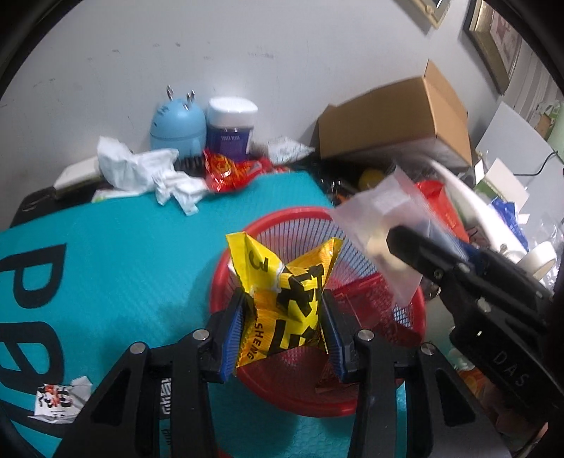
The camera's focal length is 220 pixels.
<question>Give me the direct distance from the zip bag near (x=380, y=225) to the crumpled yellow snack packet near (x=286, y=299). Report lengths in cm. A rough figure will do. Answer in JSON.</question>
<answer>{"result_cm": 7}</answer>
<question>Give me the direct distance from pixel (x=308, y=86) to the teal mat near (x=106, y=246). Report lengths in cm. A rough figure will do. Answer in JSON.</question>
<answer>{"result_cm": 39}</answer>
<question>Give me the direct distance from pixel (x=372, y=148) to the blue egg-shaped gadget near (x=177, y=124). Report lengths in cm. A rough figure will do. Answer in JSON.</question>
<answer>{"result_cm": 28}</answer>
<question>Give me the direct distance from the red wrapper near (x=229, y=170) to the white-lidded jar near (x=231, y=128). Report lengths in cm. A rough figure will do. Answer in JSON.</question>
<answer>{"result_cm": 7}</answer>
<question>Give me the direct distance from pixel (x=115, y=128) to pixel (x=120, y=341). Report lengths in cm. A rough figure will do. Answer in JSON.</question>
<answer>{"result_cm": 30}</answer>
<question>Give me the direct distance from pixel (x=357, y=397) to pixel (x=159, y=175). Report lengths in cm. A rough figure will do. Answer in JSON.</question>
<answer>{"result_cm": 29}</answer>
